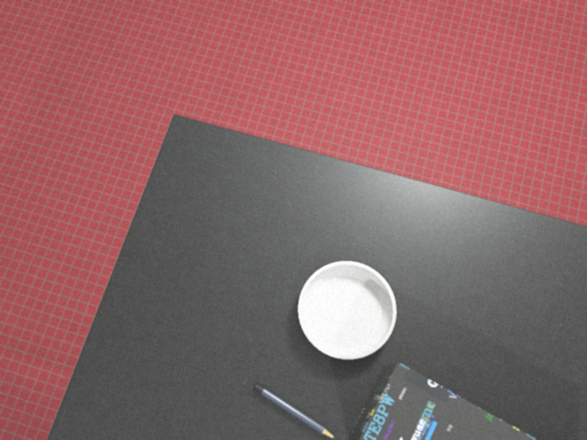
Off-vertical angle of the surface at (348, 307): 90 degrees
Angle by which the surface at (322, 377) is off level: 0 degrees
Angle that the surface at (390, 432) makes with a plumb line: 90 degrees
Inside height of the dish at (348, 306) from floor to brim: 18 mm
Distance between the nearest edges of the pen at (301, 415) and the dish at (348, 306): 72 mm
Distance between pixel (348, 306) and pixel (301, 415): 139 mm
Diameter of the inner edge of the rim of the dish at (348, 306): 108 mm
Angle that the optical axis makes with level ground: 73 degrees
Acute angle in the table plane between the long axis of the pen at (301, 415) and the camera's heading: 58 degrees
